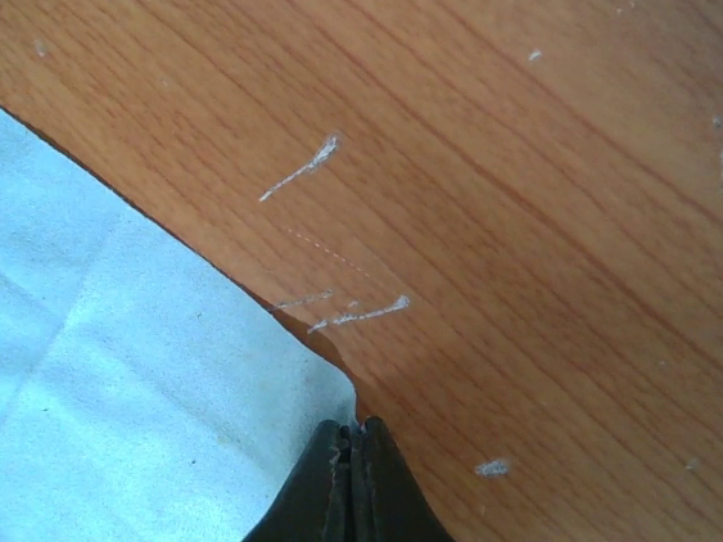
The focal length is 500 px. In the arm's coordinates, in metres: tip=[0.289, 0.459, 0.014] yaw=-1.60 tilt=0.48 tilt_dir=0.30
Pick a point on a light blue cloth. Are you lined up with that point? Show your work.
Light blue cloth: at (129, 410)
Going straight down, the gripper lands at: (353, 433)
Gap right in the image ≈ -0.047 m
Gap up in the image ≈ 0.003 m
Image right, in the arm's axes = (cos(yaw), sin(yaw)) = (cos(-1.60), sin(-1.60)) = (-0.029, -1.000)
Image up, in the arm's axes = (-sin(yaw), cos(yaw)) = (1.000, -0.029)
Move = gap right × image right + gap up × image up = -0.047 × (-0.029, -1.000) + 0.003 × (1.000, -0.029) = (0.004, 0.047) m
Goal = tip + move = (0.289, 0.459) + (0.004, 0.047) = (0.293, 0.506) m
Length of the move = √(0.004² + 0.047²) = 0.047 m
Lined up (within 0.02 m)? 0.047 ≥ 0.02, so no
